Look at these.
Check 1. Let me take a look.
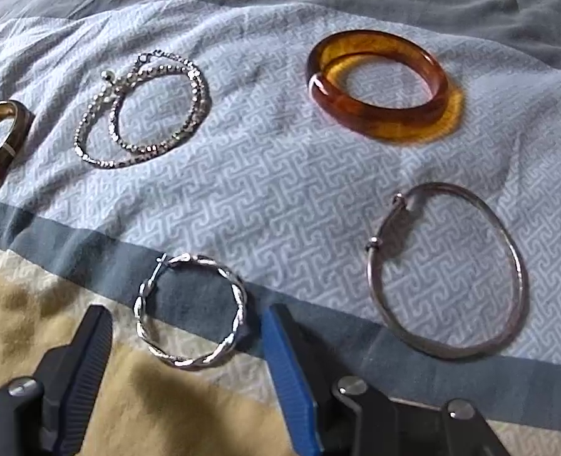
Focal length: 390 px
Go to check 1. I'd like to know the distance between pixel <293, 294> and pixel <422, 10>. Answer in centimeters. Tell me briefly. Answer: 20.8 cm or so.
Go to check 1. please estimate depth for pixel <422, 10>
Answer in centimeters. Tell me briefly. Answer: It's roughly 21.6 cm from the lens.
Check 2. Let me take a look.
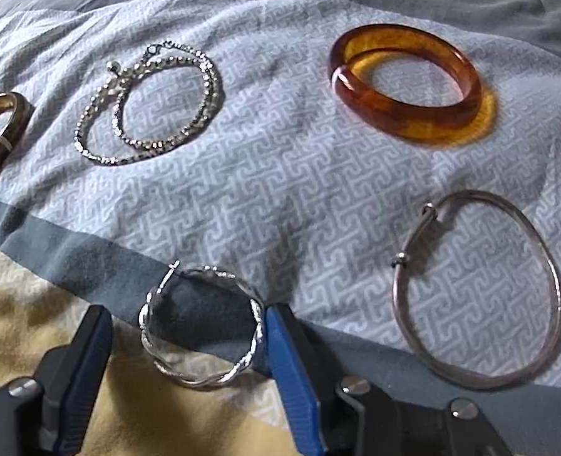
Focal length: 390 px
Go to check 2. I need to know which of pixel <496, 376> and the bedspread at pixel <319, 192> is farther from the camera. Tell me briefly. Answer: My answer is the bedspread at pixel <319, 192>.
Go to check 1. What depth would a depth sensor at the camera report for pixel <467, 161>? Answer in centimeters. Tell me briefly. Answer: Pixel <467, 161> sits about 15.7 cm away.
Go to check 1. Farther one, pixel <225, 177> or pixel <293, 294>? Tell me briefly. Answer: Looks like pixel <225, 177>.
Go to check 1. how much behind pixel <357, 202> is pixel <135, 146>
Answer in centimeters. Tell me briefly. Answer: The gap is 2.3 cm.
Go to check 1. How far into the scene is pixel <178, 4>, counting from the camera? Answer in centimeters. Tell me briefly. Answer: 23.4 cm, roughly.
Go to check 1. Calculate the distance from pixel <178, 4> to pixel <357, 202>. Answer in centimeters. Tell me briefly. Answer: That's roughly 19.7 cm.
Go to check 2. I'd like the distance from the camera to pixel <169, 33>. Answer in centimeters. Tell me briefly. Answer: It's 19.9 cm away.
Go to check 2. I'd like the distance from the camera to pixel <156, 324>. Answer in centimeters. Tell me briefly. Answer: That's 11.3 cm.
